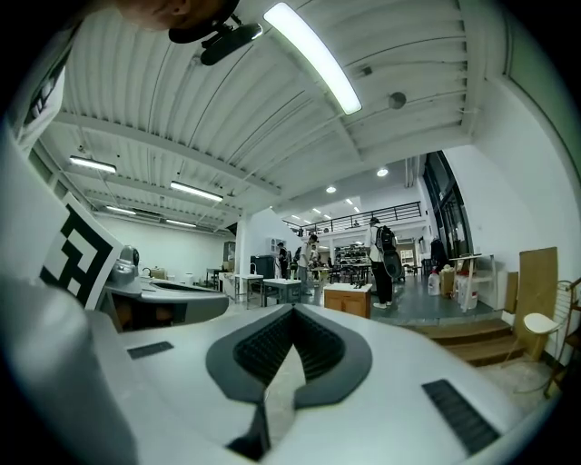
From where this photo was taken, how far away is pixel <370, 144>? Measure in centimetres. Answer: around 180.3 centimetres
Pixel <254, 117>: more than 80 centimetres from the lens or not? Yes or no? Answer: yes
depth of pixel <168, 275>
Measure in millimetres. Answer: around 4312 millimetres
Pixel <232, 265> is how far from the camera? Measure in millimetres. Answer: around 4556 millimetres
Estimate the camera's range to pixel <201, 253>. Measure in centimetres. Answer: around 517.9 centimetres
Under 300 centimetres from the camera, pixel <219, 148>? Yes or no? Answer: yes
